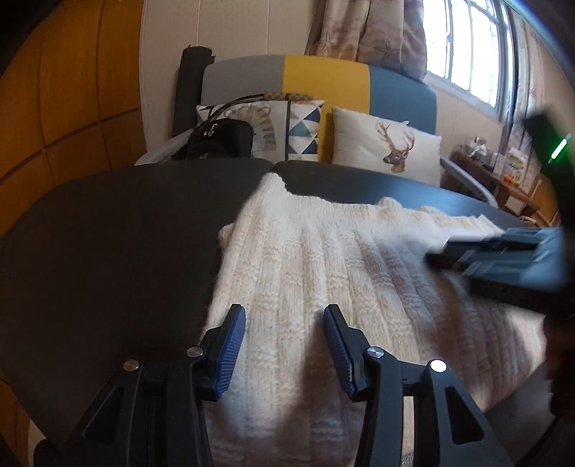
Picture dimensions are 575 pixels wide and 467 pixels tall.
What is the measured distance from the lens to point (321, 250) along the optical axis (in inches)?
6.76

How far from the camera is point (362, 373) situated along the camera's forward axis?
70 millimetres

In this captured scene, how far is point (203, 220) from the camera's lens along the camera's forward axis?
0.865ft

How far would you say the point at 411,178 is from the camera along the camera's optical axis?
754 millimetres

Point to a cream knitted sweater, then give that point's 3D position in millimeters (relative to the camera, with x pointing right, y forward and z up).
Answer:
(323,266), at (29, 159, -11)

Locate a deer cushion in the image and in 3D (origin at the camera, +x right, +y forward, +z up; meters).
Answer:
(388, 147), at (0.407, 0.718, 0.398)

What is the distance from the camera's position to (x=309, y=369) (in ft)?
0.343

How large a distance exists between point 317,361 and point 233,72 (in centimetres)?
109.6

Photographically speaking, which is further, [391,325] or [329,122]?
[329,122]

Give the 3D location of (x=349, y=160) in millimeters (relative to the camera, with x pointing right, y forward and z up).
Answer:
(255, 768, 344)

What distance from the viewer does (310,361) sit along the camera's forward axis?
0.107 metres

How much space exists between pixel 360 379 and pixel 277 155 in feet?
2.660

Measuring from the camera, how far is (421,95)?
27.57 inches

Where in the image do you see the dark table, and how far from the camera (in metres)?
(107, 244), 0.223 metres

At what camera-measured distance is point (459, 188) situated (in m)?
1.084

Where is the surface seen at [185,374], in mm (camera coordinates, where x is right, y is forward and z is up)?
(-35, 64, -44)

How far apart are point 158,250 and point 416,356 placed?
0.837ft

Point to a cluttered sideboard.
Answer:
[503,169]

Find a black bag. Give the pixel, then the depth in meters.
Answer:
(219, 140), 0.683 meters

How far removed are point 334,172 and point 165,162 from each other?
38.9 centimetres

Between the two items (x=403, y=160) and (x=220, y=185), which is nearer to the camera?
(x=220, y=185)

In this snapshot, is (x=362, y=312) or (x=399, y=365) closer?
(x=399, y=365)

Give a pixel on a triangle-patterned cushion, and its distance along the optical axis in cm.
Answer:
(302, 129), 72.8 cm
